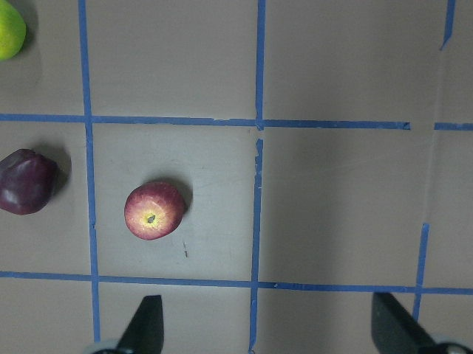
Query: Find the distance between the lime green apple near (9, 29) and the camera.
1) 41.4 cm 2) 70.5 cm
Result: 1
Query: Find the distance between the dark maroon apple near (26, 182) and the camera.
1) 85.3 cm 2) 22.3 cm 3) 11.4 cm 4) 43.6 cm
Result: 4
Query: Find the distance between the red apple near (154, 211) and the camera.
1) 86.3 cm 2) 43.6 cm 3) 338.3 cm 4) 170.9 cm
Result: 2
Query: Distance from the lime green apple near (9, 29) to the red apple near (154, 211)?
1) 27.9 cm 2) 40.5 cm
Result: 1
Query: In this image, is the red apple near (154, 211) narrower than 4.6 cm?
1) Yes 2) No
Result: 2
